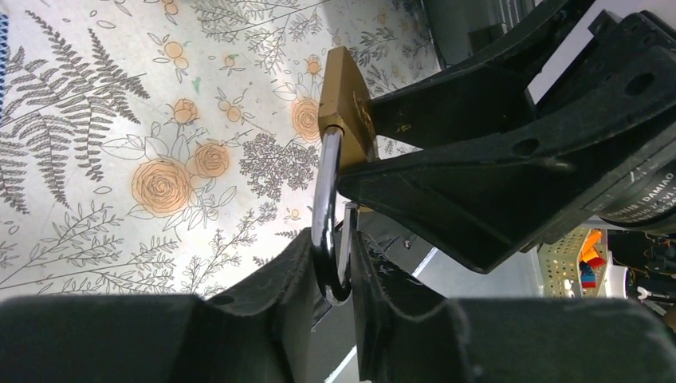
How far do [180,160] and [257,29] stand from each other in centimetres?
13.4

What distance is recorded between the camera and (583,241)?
763 millimetres

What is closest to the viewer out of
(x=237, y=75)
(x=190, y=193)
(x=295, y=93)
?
(x=190, y=193)

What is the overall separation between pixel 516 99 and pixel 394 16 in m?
0.308

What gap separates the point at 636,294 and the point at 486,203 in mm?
1397

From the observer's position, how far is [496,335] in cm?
3.1

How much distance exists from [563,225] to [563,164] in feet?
0.126

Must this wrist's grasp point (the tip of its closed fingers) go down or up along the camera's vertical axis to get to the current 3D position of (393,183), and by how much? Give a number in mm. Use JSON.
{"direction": "up", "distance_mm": 24}

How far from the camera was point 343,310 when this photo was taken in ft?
1.161

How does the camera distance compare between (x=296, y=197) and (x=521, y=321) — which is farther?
(x=296, y=197)

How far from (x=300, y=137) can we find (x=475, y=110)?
178 mm

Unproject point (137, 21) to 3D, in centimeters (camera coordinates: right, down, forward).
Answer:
(-13.7, -11.7, 22.9)

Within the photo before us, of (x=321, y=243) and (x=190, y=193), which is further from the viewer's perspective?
(x=190, y=193)

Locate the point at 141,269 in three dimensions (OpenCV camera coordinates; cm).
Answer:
(-13.3, 5.0, 22.8)

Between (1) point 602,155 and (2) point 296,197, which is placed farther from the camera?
(2) point 296,197

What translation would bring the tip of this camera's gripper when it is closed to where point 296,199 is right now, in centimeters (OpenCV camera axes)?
(-3.8, -1.5, 16.9)

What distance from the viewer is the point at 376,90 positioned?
40.2 centimetres

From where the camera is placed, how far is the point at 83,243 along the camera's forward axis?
0.207 m

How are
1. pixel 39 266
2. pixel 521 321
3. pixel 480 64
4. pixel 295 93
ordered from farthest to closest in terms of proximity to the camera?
pixel 295 93, pixel 39 266, pixel 480 64, pixel 521 321

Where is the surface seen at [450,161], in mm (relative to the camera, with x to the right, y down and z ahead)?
(42, -13, 131)

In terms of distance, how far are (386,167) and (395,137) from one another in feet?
0.208

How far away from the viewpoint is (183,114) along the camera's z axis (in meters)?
0.249

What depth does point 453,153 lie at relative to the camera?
0.133 meters

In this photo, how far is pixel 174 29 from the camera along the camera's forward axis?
245 millimetres

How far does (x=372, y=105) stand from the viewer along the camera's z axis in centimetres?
18.8

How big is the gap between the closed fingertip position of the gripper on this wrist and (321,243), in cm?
2.6

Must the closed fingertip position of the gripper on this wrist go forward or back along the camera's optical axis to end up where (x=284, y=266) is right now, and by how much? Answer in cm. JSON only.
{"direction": "back", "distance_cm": 5.0}
